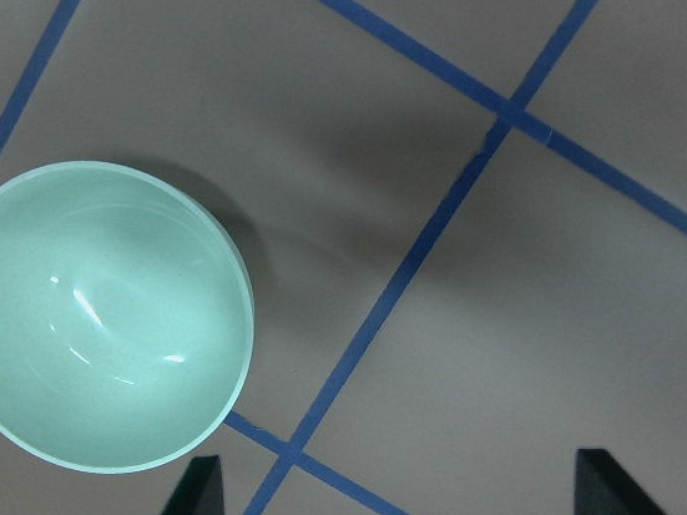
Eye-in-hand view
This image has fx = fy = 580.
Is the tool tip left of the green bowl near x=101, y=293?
no
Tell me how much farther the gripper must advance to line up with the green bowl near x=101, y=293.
about 6.5 in
